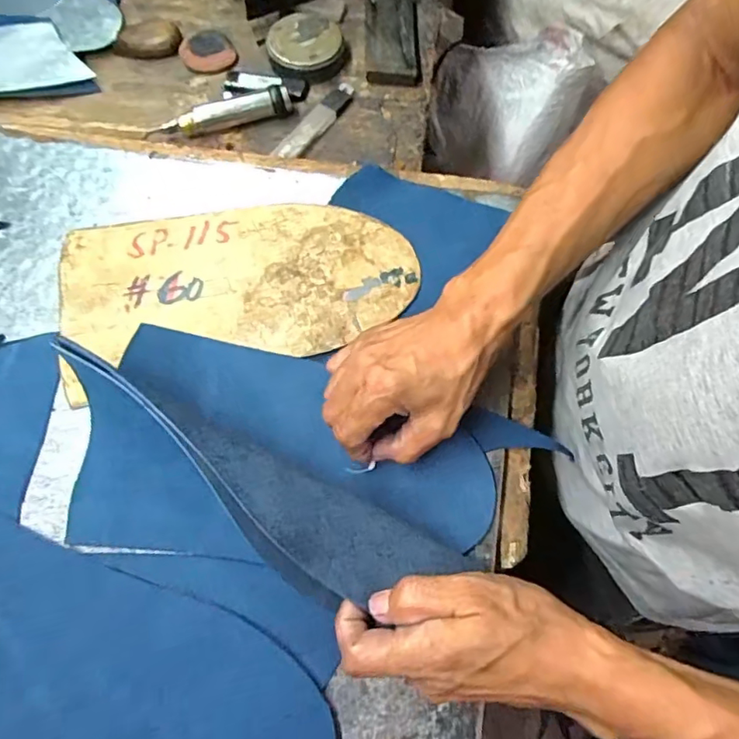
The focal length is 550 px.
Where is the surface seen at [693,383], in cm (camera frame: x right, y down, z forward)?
(14.9, 0.6, 25.2)

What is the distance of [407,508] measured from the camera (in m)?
0.375

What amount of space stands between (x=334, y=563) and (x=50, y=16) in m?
0.601

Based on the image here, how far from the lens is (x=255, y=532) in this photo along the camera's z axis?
11.32 inches

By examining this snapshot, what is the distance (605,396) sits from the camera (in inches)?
13.04

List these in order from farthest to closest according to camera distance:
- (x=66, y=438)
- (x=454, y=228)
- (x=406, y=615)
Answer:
(x=454, y=228), (x=66, y=438), (x=406, y=615)

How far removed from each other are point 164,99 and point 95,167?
114 millimetres

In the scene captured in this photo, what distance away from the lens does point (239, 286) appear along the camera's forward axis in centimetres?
43.7

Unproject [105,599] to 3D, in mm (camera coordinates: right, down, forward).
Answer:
(-171, 149, 355)

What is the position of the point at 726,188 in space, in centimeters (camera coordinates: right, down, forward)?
(17.7, -9.0, 27.1)

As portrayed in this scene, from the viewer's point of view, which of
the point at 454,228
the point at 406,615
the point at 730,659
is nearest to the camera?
the point at 406,615

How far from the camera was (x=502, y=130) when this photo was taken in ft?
2.781

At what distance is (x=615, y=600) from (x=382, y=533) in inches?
12.30

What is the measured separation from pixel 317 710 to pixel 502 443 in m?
0.211

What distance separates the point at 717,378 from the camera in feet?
0.782

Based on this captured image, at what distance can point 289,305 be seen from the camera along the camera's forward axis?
0.429m

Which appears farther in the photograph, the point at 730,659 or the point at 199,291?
the point at 730,659

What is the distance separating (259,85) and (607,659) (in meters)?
0.555

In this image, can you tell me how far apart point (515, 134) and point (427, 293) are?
1.721 feet

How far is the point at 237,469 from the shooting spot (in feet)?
0.994

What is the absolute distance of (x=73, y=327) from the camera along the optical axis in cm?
42.4

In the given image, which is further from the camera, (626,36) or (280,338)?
(626,36)

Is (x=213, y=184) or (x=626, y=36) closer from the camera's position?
(x=213, y=184)
